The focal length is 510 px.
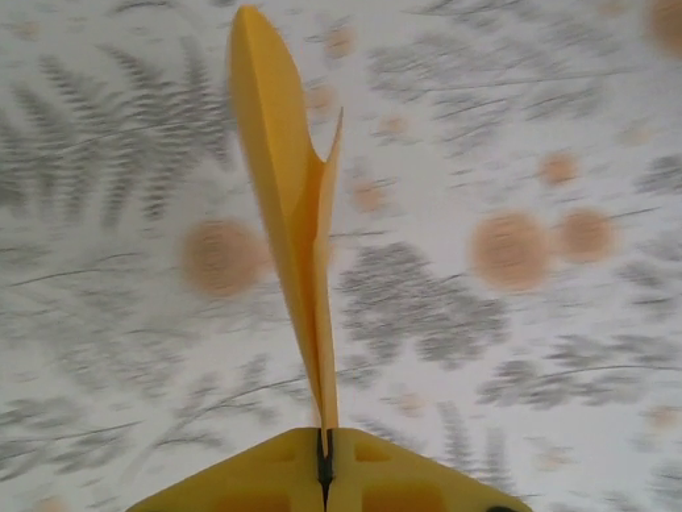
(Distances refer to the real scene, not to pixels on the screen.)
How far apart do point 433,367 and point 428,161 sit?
0.106m

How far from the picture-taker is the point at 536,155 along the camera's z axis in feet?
0.918

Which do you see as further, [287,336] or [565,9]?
[565,9]

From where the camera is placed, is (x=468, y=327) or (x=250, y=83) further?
(x=468, y=327)

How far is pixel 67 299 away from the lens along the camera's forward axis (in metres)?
0.241

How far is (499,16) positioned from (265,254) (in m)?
0.187

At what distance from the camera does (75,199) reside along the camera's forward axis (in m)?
0.250

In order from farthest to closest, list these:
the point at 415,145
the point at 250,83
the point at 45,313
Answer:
the point at 415,145
the point at 45,313
the point at 250,83

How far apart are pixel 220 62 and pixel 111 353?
0.522ft

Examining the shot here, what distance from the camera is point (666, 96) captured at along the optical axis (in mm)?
294

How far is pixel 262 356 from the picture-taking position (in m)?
0.247

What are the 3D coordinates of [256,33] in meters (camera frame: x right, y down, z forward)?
(-0.019, -0.049, 0.112)

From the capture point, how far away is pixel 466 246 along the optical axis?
0.267 metres

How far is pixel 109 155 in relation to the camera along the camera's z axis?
0.255 m

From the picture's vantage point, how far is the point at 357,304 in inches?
10.08

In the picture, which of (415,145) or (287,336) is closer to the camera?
(287,336)

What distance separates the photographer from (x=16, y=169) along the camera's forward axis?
249 mm

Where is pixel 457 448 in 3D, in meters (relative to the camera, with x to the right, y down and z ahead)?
(0.056, 0.093, 0.250)

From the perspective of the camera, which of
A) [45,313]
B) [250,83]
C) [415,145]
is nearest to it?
[250,83]

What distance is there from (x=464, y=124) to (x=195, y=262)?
0.520ft

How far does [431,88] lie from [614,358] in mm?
169

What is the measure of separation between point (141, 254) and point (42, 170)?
0.219 ft

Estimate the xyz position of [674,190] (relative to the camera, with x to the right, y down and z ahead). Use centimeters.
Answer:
(18.0, -3.6, 28.5)
